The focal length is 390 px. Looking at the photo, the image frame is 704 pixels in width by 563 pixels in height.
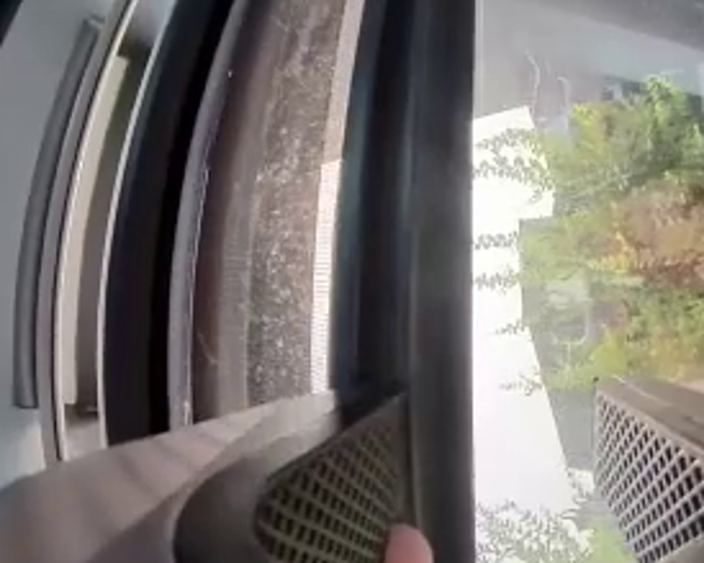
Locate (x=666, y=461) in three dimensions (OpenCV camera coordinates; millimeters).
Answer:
(67, 47, 70)

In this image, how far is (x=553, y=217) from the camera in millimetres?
231

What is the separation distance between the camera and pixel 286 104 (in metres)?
0.276

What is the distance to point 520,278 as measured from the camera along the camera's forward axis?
0.786 feet

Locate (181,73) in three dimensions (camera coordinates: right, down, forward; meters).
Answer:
(-0.127, -0.133, 0.256)

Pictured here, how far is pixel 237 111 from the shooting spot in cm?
25.4

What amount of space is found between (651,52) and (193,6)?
1.169 ft

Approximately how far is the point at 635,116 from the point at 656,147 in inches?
1.12

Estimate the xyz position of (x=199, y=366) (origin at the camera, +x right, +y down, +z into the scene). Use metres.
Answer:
(-0.092, 0.051, 0.249)

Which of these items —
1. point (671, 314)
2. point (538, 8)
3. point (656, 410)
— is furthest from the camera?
point (538, 8)

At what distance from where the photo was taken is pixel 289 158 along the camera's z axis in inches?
11.03

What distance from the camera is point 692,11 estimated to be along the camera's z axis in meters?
0.181

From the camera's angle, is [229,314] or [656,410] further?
[229,314]

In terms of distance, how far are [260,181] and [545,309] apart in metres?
0.207

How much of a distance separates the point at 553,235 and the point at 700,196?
0.366ft

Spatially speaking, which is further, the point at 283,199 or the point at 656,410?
the point at 283,199

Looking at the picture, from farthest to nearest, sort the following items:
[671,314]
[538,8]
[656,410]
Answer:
[538,8] > [671,314] > [656,410]

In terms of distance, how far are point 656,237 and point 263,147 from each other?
10.82 inches

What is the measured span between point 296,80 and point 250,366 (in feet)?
0.655

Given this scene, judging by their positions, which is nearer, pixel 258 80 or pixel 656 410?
pixel 656 410

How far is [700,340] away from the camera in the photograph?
0.187m

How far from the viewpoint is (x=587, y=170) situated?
0.221 m

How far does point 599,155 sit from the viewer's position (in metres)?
0.217
